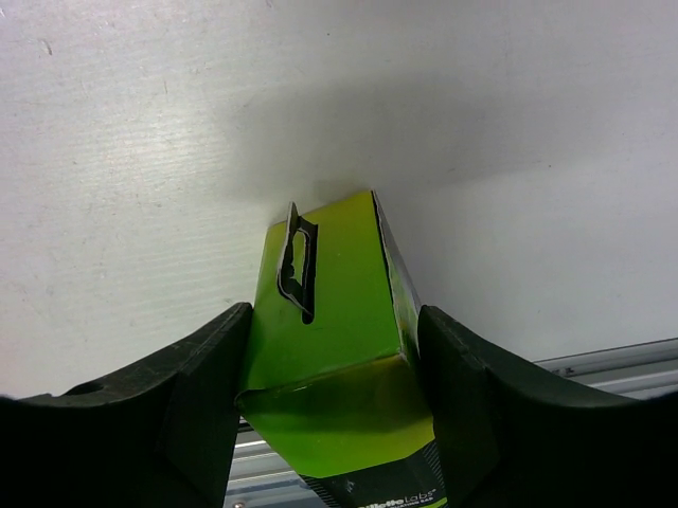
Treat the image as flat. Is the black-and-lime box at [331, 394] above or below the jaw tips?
below
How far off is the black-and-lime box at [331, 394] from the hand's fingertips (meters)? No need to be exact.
0.04
